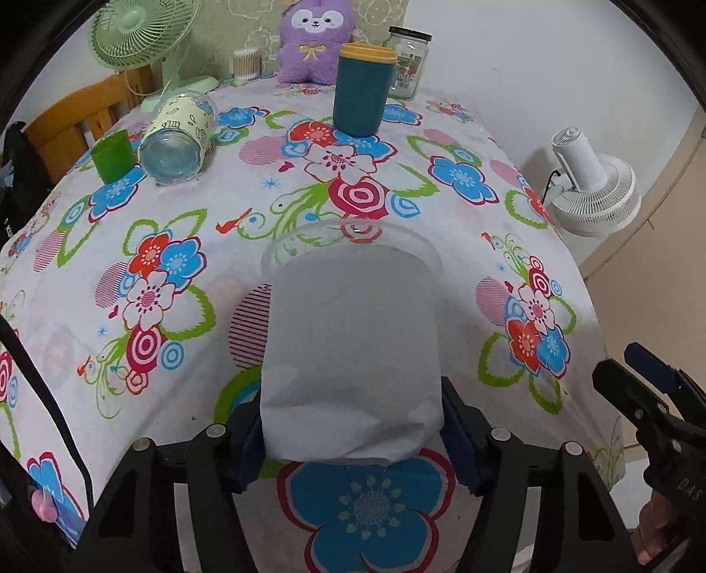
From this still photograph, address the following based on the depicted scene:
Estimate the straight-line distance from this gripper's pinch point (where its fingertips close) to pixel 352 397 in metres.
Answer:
0.053

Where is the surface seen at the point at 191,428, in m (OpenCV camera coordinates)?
(-0.082, 0.060, 0.108)

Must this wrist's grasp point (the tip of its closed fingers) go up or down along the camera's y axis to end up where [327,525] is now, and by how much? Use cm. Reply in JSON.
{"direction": "down", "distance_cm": 6.6}

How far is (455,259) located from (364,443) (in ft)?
0.495

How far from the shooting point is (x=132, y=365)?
0.377 feet

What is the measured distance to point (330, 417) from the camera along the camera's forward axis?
0.253ft

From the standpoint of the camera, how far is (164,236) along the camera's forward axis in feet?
0.526

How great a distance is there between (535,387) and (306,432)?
0.150m

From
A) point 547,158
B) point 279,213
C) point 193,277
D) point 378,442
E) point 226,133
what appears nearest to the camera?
point 378,442

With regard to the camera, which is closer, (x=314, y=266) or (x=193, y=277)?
(x=314, y=266)

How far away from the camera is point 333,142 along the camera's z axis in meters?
0.245

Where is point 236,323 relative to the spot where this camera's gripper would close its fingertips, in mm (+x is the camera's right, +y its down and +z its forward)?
(-65, -26, 8)

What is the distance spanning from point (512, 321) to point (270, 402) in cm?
16.2

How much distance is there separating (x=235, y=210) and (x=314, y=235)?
66 mm

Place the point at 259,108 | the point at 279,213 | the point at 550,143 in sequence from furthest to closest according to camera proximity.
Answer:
the point at 550,143
the point at 259,108
the point at 279,213

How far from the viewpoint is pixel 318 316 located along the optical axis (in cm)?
8.8

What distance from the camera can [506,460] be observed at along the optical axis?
0.060 metres

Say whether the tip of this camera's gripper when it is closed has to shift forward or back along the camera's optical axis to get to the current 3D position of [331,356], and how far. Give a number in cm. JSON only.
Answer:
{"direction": "back", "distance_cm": 4.7}

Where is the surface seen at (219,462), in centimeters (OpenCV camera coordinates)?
(-4.0, 4.5, 6.3)

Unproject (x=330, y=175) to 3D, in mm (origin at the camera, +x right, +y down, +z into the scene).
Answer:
(-21, -114, 213)

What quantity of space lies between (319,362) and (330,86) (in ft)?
1.666

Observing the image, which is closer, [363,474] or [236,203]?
[363,474]

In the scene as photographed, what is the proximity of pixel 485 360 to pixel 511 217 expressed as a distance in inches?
6.57

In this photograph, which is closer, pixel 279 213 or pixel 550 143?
pixel 279 213

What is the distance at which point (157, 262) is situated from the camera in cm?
14.9

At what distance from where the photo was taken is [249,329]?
0.455ft

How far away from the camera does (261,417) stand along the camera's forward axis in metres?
0.082
